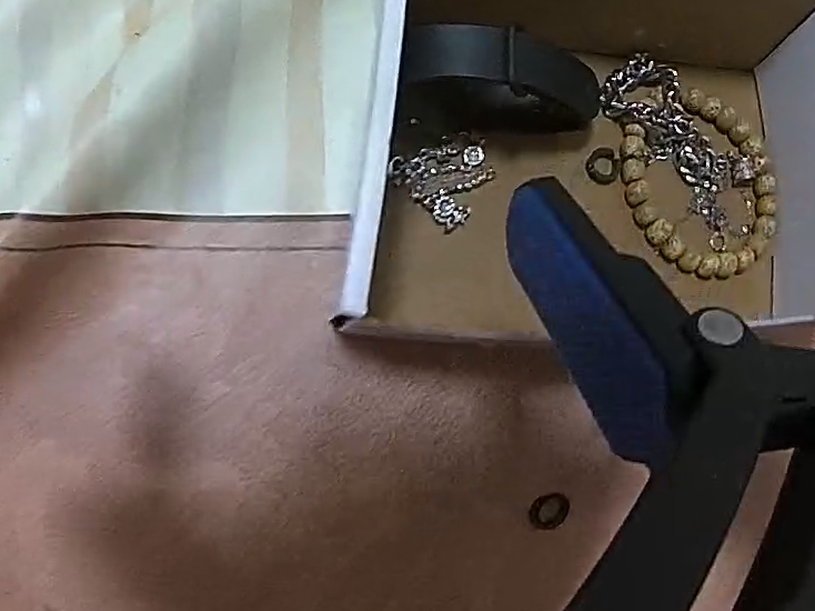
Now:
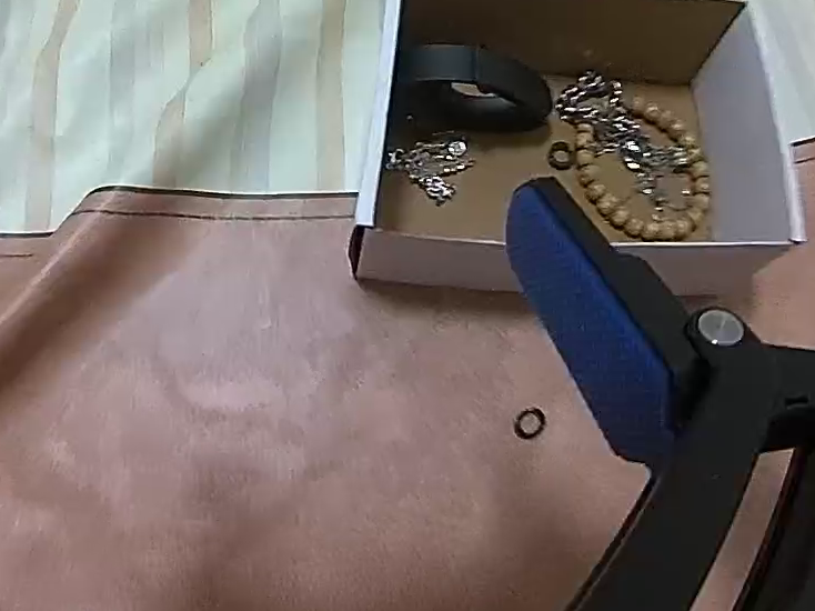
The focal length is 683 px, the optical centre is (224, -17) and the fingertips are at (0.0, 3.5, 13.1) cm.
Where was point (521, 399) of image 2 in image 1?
[539, 482]
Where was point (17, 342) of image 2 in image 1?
out of view
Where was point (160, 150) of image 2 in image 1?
[78, 158]
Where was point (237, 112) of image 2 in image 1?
[182, 104]
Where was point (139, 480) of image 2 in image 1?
[64, 569]
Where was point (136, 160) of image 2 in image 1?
[50, 168]
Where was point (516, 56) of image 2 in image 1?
[554, 37]
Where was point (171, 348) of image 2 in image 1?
[99, 415]
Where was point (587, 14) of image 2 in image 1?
out of view
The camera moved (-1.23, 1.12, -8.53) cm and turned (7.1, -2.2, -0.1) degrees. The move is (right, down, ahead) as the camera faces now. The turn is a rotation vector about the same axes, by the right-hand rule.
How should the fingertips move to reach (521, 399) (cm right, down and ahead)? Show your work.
In image 1: (539, 482)
Lens distortion: too large to triangulate
Depth by eye ≈ 22.0 cm
Right of the camera ≈ 12.1 cm
Down from the camera ≈ 16.9 cm
Offset = (right, down, depth) − fingertips = (12.1, 16.9, 22.0) − (0.0, 3.5, 13.1) = (12.1, 13.4, 8.9) cm
Between the fingers? no
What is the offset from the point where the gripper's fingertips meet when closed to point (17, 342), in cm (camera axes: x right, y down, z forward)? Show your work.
In image 1: out of view, so can't triangulate
Depth by eye ≈ 24.4 cm
Right of the camera ≈ -8.5 cm
Down from the camera ≈ 14.8 cm
Offset = (right, down, depth) − fingertips = (-8.5, 14.8, 24.4) − (0.0, 3.5, 13.1) = (-8.5, 11.3, 11.3) cm
Between the fingers? no
